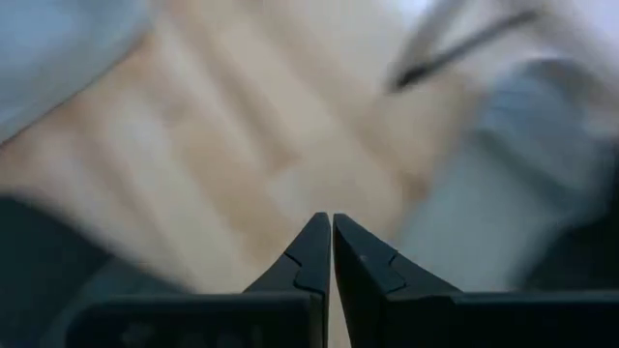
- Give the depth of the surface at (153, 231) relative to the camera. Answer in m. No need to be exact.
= 0.25
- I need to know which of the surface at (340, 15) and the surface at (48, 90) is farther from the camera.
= surface at (340, 15)
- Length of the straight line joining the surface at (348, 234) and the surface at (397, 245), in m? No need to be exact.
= 0.19
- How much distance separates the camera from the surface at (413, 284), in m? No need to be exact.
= 0.06
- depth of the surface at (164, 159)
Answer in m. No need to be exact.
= 0.27
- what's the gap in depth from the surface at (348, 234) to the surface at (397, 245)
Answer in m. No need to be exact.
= 0.17
